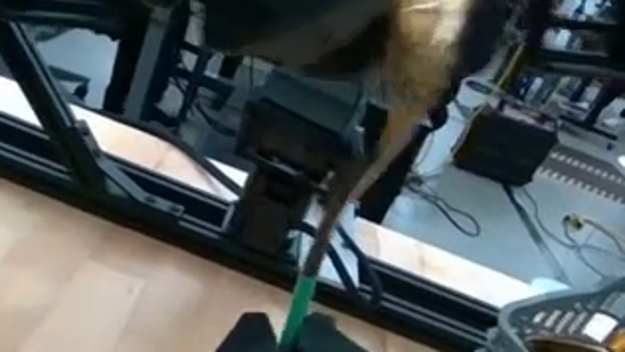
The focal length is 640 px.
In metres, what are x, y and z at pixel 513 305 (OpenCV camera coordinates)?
(0.097, 0.065, 0.327)

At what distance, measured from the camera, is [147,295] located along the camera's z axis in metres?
0.44

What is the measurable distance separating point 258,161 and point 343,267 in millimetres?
118

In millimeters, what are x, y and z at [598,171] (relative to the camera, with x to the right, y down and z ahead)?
(1699, -12, 4176)

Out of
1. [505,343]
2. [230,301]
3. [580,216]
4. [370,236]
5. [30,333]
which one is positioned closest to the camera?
[505,343]

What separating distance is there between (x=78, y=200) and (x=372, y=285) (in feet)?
0.83

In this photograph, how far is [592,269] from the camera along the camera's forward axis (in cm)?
337.4

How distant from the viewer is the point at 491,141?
384.9cm

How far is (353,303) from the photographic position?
52.2 centimetres

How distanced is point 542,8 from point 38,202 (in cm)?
41.0

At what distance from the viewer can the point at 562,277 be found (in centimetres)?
314.4

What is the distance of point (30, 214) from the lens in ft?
1.52

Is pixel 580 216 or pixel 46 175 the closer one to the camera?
pixel 46 175

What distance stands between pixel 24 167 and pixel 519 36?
1.365 feet

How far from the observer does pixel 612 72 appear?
201mm

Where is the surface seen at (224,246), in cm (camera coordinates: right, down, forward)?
(-7.2, 5.7, 50.7)

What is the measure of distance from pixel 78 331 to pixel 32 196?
158 millimetres

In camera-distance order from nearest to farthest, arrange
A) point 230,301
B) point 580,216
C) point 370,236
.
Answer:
point 230,301 → point 370,236 → point 580,216

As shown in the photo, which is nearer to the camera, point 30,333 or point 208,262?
point 30,333

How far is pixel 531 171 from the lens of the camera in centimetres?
395.4

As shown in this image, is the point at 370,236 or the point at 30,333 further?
the point at 370,236

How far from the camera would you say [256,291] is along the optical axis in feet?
1.64

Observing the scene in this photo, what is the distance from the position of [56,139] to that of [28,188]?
0.05 meters
